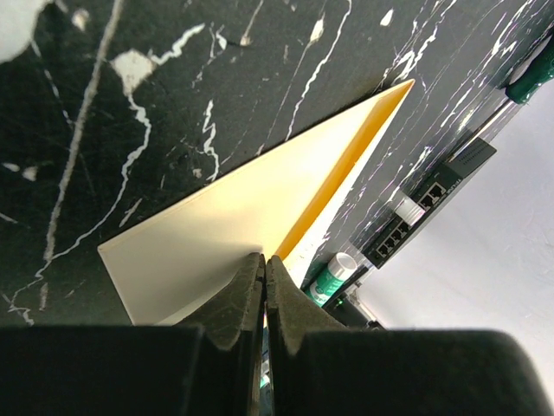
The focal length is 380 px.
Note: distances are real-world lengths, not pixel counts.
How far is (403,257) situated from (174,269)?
0.78 metres

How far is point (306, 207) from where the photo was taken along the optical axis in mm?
147

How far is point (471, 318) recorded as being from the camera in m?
0.77

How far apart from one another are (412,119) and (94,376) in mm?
170

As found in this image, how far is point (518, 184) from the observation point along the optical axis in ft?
2.02

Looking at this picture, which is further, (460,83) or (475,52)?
(460,83)

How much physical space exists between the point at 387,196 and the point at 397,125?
0.392 feet

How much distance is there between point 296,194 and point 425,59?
64 millimetres

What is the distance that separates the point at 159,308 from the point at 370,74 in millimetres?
94

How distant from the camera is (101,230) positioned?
71 millimetres

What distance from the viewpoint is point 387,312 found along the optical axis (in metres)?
0.90

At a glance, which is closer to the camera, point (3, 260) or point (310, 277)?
point (3, 260)

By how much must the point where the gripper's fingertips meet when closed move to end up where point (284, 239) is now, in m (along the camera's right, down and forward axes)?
(0.009, -0.006, 0.005)

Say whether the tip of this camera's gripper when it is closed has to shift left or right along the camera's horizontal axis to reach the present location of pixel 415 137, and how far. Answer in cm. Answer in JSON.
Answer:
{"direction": "right", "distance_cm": 8.1}

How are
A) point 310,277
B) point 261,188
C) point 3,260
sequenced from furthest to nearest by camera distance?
point 310,277 > point 261,188 > point 3,260

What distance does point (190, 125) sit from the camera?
68 mm

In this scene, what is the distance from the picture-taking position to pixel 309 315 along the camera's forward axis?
82 millimetres

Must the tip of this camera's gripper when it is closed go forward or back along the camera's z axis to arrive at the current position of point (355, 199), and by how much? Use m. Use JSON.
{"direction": "forward", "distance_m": 0.061}

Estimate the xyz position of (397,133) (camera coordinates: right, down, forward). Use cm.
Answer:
(5.5, -3.4, 17.0)

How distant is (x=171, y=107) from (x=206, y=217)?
39mm

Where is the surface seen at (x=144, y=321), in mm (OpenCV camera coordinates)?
(-41, 35, 116)

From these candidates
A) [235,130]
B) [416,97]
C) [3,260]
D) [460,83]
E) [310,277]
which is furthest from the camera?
[310,277]

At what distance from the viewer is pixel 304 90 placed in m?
0.09

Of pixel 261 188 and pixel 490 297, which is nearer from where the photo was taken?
pixel 261 188

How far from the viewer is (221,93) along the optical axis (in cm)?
6.8

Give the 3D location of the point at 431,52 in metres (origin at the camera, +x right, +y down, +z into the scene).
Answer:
(0.053, -0.053, 0.128)

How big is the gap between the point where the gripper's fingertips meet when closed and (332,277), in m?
0.17
